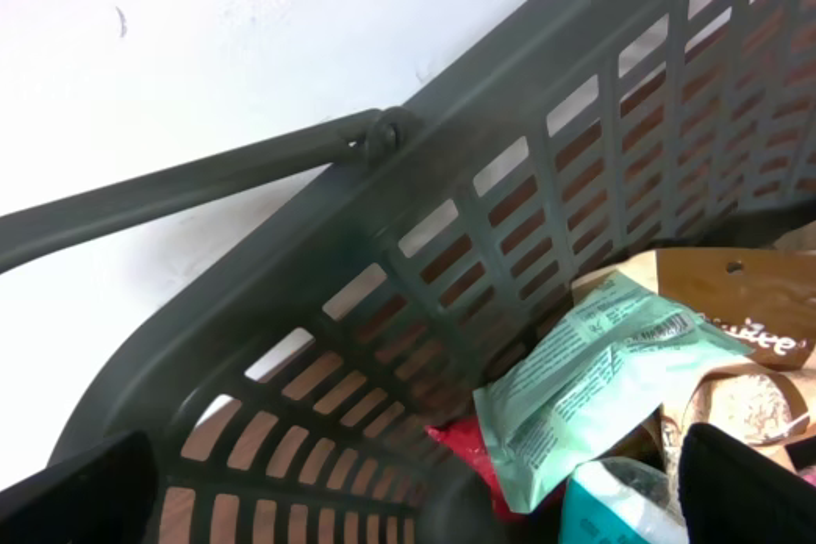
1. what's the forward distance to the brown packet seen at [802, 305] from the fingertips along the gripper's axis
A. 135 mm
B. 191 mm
A
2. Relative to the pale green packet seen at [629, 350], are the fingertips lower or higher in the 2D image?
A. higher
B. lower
B
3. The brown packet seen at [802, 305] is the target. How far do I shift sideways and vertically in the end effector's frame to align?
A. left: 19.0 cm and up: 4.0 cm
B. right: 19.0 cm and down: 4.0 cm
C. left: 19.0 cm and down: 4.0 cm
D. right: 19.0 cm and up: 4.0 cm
B
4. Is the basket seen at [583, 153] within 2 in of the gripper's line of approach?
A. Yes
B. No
B
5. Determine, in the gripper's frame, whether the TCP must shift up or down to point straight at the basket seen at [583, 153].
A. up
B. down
A
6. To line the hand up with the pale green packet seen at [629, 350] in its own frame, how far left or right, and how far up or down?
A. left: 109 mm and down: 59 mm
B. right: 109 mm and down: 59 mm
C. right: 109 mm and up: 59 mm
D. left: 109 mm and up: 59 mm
B
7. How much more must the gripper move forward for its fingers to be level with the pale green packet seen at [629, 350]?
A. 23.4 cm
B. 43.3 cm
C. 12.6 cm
C
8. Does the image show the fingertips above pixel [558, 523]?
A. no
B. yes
B
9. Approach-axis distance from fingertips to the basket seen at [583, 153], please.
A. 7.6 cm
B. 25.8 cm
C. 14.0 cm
C
